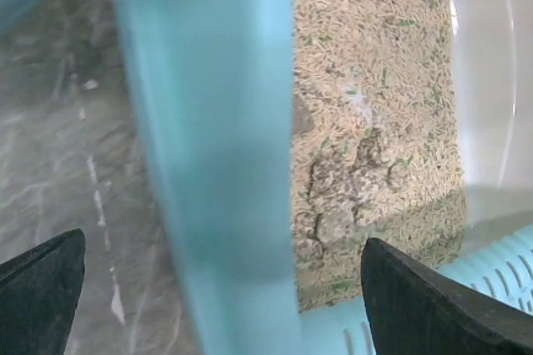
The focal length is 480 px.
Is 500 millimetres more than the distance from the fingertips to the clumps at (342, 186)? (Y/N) Y
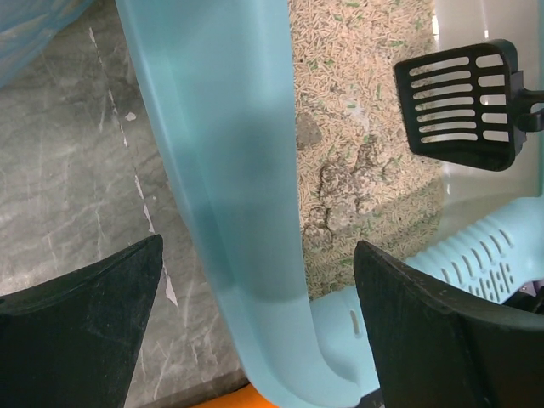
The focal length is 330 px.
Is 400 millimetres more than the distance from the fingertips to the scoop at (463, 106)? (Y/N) Y
